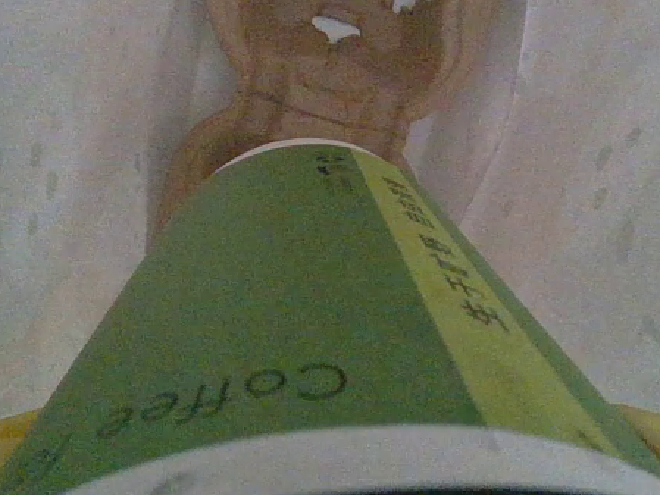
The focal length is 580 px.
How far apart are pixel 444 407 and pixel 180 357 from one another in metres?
0.029

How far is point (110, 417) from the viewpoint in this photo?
60 mm

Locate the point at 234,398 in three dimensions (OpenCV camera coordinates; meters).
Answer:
(-0.009, 0.014, 0.056)

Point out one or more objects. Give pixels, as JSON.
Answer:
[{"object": "brown pulp carrier", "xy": [344, 6]}]

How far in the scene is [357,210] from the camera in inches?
3.39

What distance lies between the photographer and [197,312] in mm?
71

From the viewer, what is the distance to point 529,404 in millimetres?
58

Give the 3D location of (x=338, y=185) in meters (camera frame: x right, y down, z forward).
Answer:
(0.001, -0.010, 0.093)

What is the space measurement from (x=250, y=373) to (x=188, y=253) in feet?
0.113

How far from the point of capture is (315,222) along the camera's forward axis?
8.3 cm

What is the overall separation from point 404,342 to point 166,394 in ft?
0.082

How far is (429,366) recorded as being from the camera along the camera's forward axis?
0.192 ft

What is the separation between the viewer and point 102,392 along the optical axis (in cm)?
6.5

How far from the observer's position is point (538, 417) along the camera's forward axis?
0.185ft
